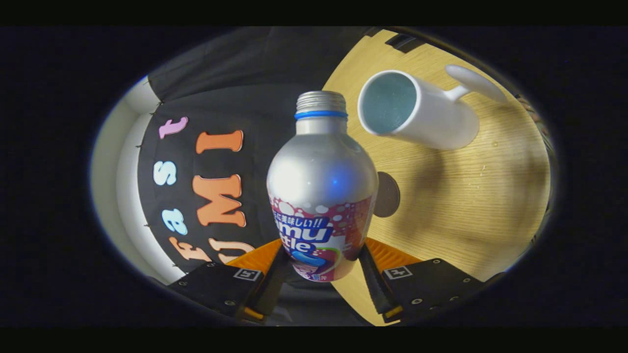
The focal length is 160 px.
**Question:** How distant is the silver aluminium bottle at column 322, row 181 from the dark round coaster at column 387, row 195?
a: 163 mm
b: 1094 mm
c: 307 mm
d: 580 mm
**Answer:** a

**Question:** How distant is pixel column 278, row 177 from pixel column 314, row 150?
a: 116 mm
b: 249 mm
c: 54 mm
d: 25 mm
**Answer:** d

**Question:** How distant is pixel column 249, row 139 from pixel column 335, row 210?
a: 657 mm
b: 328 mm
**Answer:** a

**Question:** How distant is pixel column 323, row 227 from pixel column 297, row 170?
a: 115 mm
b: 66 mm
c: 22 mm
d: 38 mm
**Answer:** d

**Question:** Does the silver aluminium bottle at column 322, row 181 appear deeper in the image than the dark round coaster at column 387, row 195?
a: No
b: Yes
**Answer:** a

